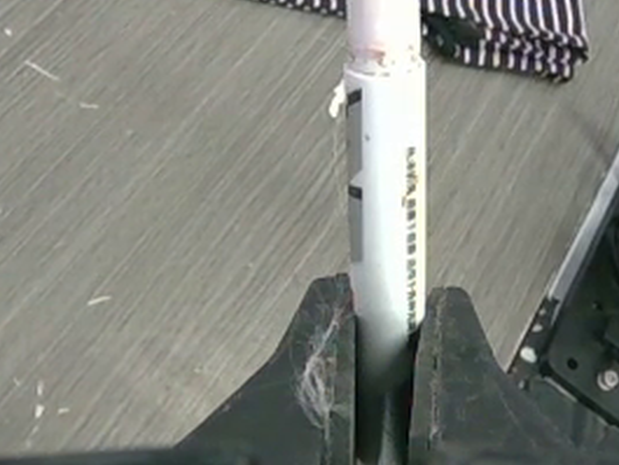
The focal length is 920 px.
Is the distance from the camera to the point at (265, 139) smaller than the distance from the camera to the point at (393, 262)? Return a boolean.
false
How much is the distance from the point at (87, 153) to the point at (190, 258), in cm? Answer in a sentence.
It comes to 6.7 cm.
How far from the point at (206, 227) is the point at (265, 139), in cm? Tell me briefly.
roughly 5.9 cm
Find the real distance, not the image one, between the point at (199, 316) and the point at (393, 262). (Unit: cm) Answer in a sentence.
I get 30.5 cm.
